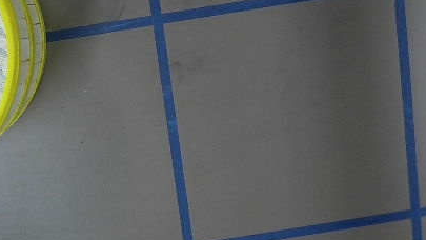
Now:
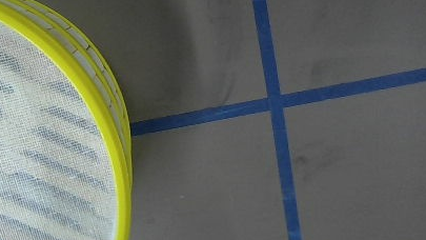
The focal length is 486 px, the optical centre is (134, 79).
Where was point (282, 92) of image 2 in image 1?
[162, 11]
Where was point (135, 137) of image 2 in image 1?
[49, 42]
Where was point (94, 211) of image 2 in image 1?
[1, 72]
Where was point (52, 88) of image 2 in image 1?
out of view
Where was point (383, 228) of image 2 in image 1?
[241, 122]
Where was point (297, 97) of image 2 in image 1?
[173, 15]
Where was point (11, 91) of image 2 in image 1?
out of view
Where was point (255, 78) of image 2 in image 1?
[141, 0]
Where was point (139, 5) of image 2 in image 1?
out of view
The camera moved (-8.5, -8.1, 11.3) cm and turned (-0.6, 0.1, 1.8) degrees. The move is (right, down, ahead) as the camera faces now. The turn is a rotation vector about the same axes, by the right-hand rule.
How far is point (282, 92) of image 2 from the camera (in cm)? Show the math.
Same point in image 1: (162, 11)
Lens distortion: small
With the camera's turn undone = (162, 11) rotated by (0.6, -0.1, -1.8) degrees = (159, 5)
Parallax in x = 159 - 282 = -123 px
Pixels from centre = 159 - 134 = 25 px
Depth = (focal length * move right - pixels from centre * move ahead) / parallax = (486 * (-8.5) - 25 * 11.3) / (-123) = (-4131 - 282.5) / (-123) = -4413.5 / (-123) = 35.9 cm
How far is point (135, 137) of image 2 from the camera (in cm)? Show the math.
Same point in image 1: (49, 42)
Lens distortion: small
With the camera's turn undone = (49, 42) rotated by (0.6, -0.1, -1.8) degrees = (47, 40)
Parallax in y = 40 - 137 = -97 px
Pixels from centre = 40 - 79 = -39 px
Depth = (focal length * move down - pixels from centre * move ahead) / parallax = (486 * (-8.1) - (-39) * 11.3) / (-97) = (-3936.6 - (-440.7)) / (-97) = -3495.9 / (-97) = 36.0 cm
